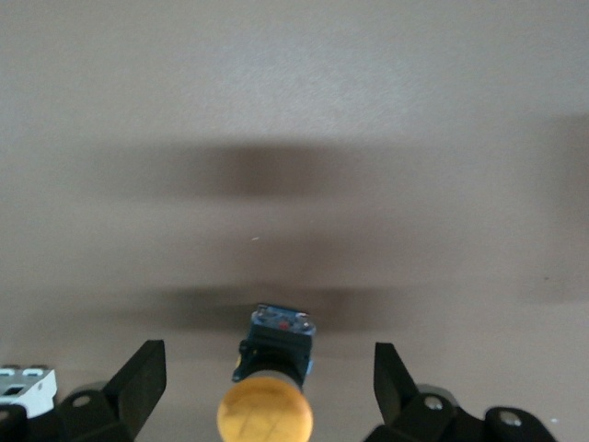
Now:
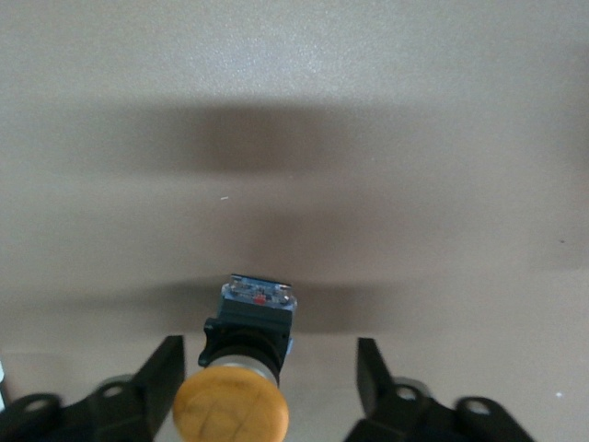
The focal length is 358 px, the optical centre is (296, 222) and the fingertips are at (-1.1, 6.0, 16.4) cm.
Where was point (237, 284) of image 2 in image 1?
[264, 311]
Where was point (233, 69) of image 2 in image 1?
[250, 115]
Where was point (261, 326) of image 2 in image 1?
[286, 348]
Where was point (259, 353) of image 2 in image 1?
[286, 369]
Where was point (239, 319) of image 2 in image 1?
[267, 342]
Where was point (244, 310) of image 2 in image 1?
[271, 334]
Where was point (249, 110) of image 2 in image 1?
[269, 151]
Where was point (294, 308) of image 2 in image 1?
[313, 333]
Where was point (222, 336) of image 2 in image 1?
[254, 356]
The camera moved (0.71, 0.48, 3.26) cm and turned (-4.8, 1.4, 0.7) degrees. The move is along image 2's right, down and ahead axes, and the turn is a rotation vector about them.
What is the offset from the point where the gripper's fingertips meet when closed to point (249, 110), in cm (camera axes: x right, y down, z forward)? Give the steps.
Same point in image 1: (269, 151)
Lens distortion: small
Without the rotation = (269, 151) rotated by (4.8, -1.4, -0.7) degrees = (258, 119)
Disparity in x = 258 - 249 = 9 px, too small to triangulate
Depth: about 16.1 cm
Right of the camera = (x - centre x) * depth / focal length = (249 - 296) * 16.1 / 358 = -2.1 cm
Down from the camera = (y - centre y) * depth / focal length = (110 - 222) * 16.1 / 358 = -5.0 cm
From the fingertips = (right, down, depth) - fingertips = (-2.1, -5.0, 16.1) - (-1.1, 6.0, 16.4) = (-1.0, -11.0, -0.3) cm
If I closed now, would that point be between the fingertips? no
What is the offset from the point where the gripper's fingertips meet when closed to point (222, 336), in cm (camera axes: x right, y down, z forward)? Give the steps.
Same point in image 1: (254, 356)
Lens distortion: small
Without the rotation = (254, 356) rotated by (4.8, -1.4, -0.7) degrees = (248, 324)
Disparity in x = 248 - 222 = 26 px
Pixels from centre = 248 - 296 = -48 px
Depth = (focal length * move right - pixels from centre * move ahead) / disparity = (358 * 0.71 - (-48) * 3.26) / 26 = (254.18 - (-156.48)) / 26 = 410.66 / 26 = 15.8 cm
Right of the camera = (x - centre x) * depth / focal length = (222 - 296) * 15.8 / 358 = -3.3 cm
Down from the camera = (y - centre y) * depth / focal length = (336 - 222) * 15.8 / 358 = 5.0 cm
From the fingertips = (right, down, depth) - fingertips = (-3.3, 5.0, 15.8) - (-1.1, 6.0, 16.4) = (-2.2, -1.0, -0.6) cm
If I closed now, would that point be between the fingertips? maybe
